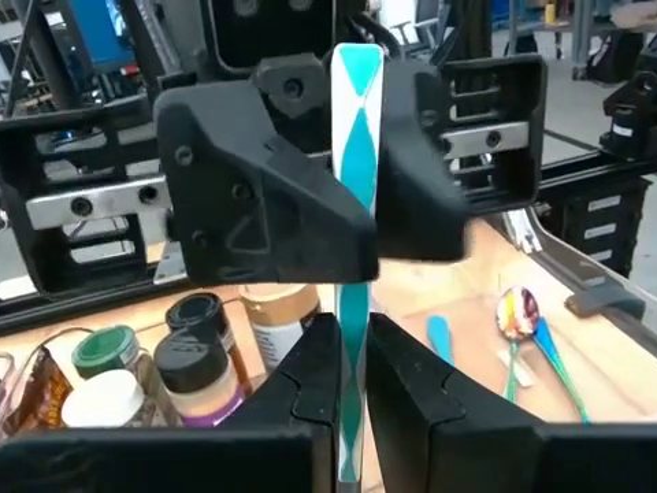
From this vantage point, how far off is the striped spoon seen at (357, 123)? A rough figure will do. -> Around 8cm
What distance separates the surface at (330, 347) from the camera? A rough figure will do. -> Around 8cm
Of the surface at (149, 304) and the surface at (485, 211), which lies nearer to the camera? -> The surface at (485, 211)
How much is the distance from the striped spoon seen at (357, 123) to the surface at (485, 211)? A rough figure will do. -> Around 9cm
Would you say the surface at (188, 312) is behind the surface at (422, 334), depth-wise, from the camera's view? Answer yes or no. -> No
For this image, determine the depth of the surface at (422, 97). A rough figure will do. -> Around 13cm
